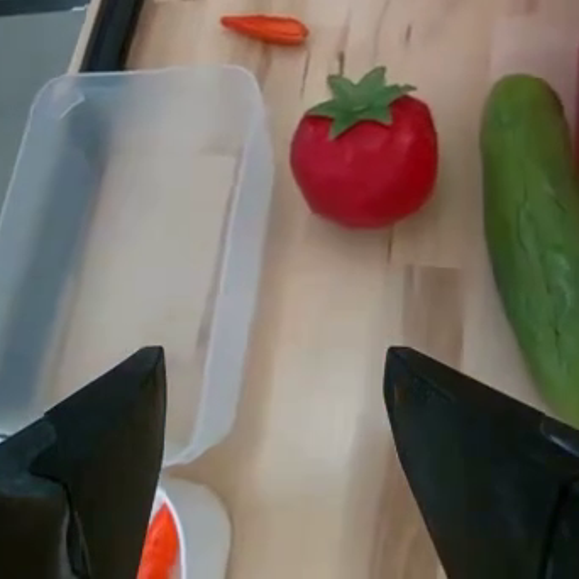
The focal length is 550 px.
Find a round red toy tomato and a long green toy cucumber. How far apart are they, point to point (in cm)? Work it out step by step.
Round red toy tomato: at (363, 139), depth ≈ 23.3 cm
Long green toy cucumber: at (551, 249), depth ≈ 21.7 cm
Offset in the image plane ≈ 8.6 cm
Depth offset = 23.3 - 21.7 = 1.6 cm
Total distance = √(offset in the image plane² + depth offset²) = √(8.6² + 1.6²) = 8.7 cm
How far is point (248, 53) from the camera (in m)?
0.34
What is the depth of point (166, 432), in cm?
28.8
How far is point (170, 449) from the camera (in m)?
0.28
